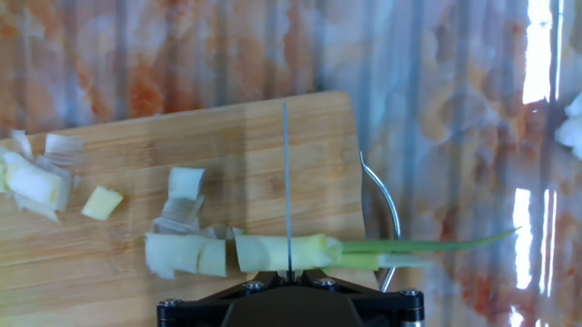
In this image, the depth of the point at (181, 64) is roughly 34cm.
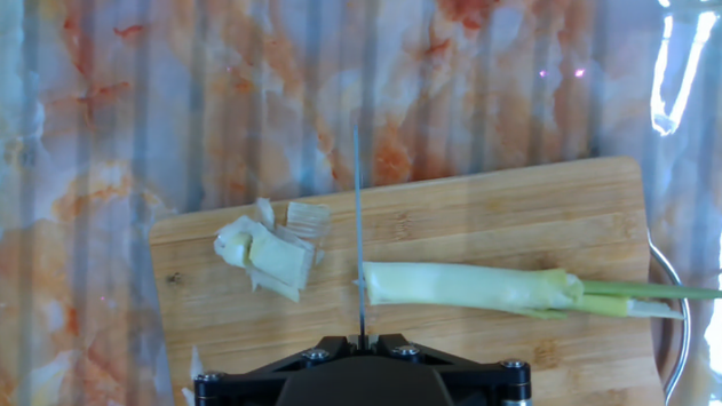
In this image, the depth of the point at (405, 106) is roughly 36cm.
